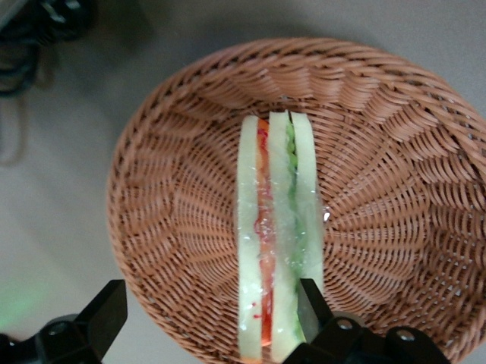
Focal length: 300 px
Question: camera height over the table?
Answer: 23.6 centimeters.

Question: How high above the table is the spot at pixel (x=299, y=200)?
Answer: 6.7 centimeters.

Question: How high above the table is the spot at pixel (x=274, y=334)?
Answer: 11.2 centimeters.

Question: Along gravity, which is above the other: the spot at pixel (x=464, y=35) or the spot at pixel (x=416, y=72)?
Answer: The spot at pixel (x=416, y=72).

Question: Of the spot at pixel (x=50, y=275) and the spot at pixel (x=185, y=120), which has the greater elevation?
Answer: The spot at pixel (x=185, y=120).

